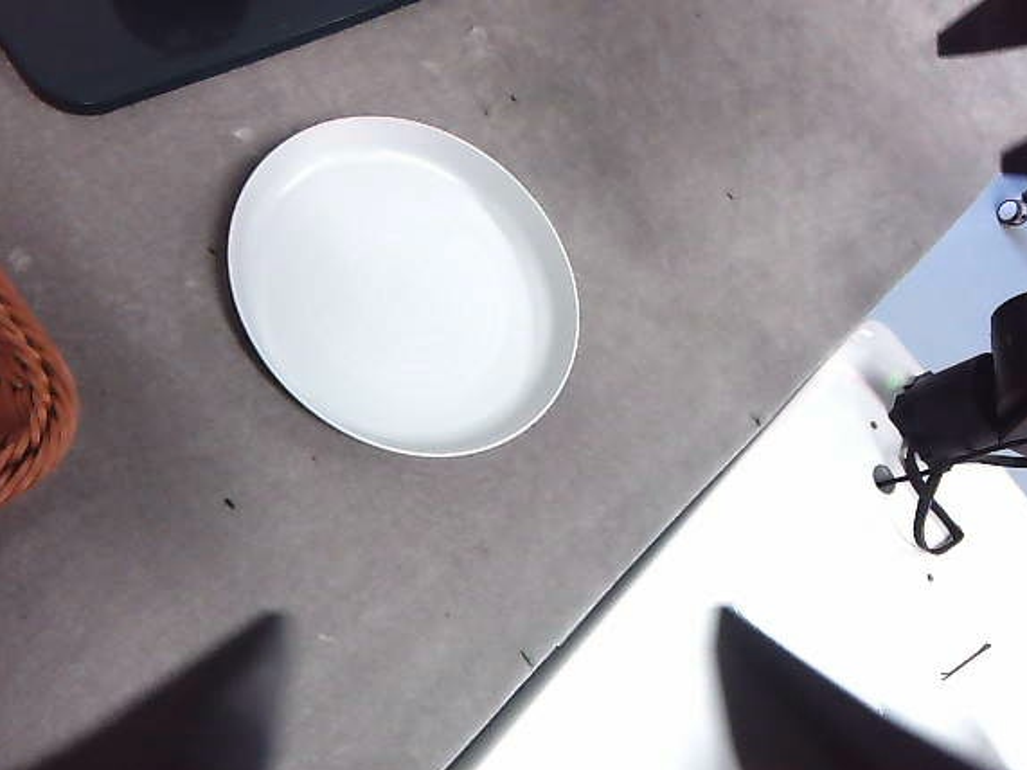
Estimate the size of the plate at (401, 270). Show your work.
Physical size ≈ 18.8 cm
Opposite edges: (271, 153), (536, 419)
Size in pixels = √((536 − 271)² + (419 − 153)²) = 375 px
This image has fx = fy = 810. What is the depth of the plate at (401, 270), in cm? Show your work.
Depth = focal length × physical size ÷ size in pixels = 810 × 18.8 ÷ 375 = 40.6 cm
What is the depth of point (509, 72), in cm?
50.8
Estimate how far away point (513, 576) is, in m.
0.410
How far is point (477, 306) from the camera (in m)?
0.444
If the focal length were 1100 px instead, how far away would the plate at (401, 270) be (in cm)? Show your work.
Depth = focal length × physical size ÷ size in pixels = 1100 × 18.8 ÷ 375 = 55.1 cm
